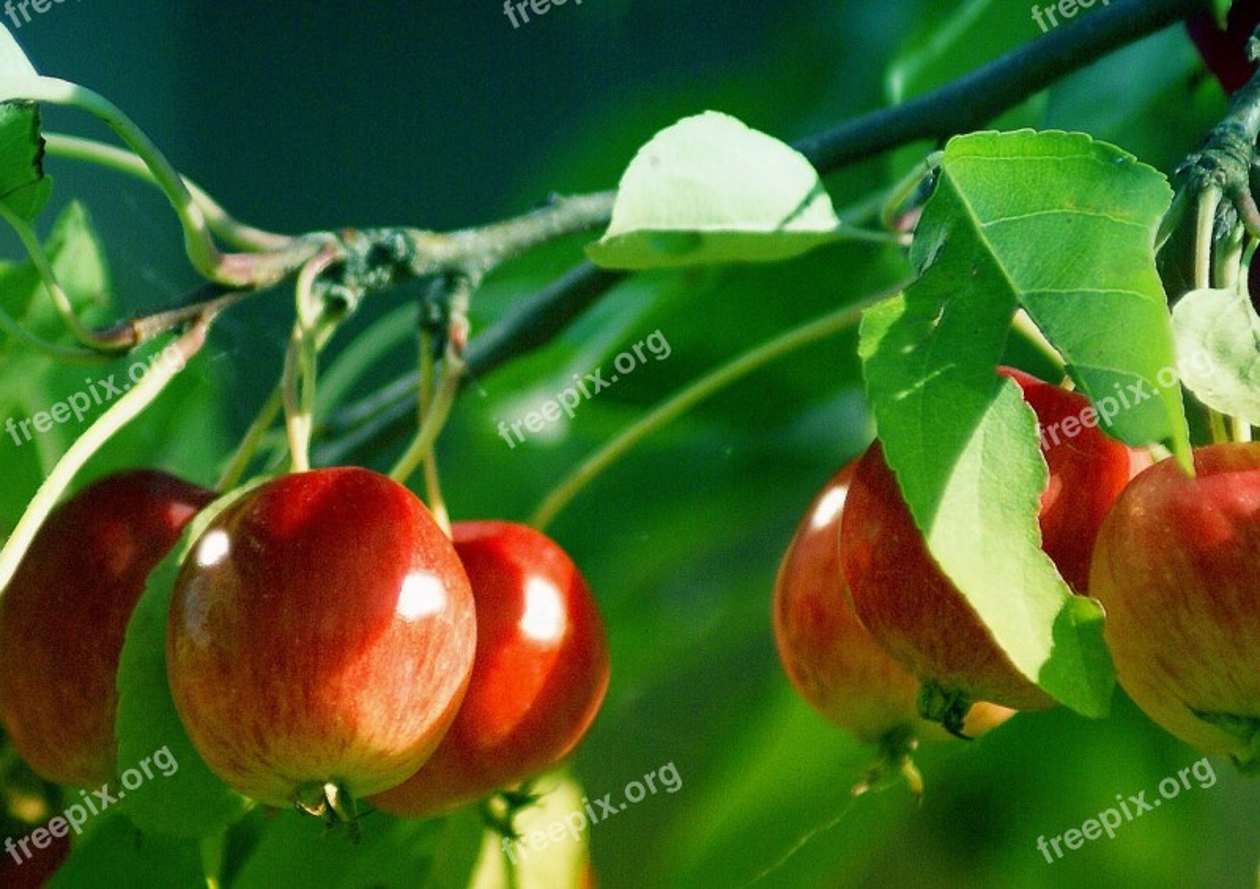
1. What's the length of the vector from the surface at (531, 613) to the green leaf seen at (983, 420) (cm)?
7.4 centimetres
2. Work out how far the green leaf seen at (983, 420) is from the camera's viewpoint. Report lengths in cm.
24.3 centimetres
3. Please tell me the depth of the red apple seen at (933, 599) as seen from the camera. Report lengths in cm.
25.7 centimetres
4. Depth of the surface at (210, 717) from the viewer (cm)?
26.5 centimetres
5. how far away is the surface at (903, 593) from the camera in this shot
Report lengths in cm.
25.8 centimetres
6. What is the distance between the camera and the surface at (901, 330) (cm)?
24.7 centimetres
